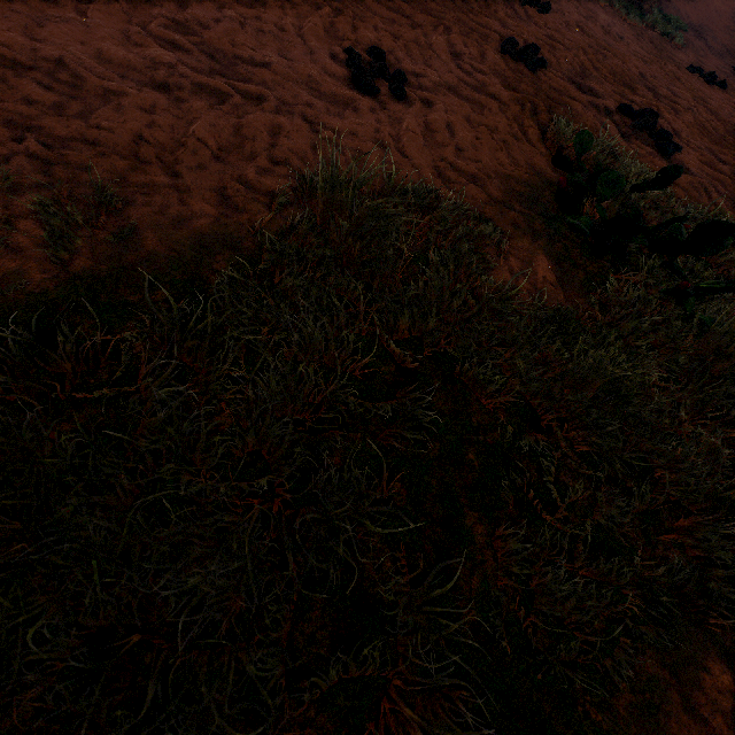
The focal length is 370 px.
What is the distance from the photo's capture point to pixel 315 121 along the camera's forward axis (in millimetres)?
2252

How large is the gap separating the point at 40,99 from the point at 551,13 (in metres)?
7.66

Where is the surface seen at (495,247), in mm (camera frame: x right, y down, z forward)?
(728, -682, 2090)

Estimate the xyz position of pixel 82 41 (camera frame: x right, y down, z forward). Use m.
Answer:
(-1.53, -1.75, 1.97)

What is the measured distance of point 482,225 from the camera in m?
2.03

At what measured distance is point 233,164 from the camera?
1836 millimetres

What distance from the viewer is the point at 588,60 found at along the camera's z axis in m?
5.14

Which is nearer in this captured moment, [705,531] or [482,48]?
[705,531]

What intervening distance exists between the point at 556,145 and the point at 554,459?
300 cm

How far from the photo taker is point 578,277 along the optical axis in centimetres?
221

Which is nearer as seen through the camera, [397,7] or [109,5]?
[109,5]

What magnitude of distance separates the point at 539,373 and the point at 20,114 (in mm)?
2533

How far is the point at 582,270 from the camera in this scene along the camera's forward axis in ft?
7.52

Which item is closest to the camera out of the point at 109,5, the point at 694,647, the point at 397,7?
the point at 694,647

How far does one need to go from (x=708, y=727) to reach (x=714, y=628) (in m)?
0.28

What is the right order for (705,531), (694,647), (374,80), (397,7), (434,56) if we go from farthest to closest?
(397,7) → (434,56) → (374,80) → (705,531) → (694,647)

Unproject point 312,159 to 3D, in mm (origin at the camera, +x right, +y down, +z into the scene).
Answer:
(-301, -1149, 2025)

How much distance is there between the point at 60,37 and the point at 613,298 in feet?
10.7

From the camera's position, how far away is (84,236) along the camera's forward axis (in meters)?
1.35

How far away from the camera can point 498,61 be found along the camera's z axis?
385 centimetres

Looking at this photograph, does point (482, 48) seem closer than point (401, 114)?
No

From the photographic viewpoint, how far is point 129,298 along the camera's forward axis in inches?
50.9

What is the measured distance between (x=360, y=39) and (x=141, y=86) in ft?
6.55
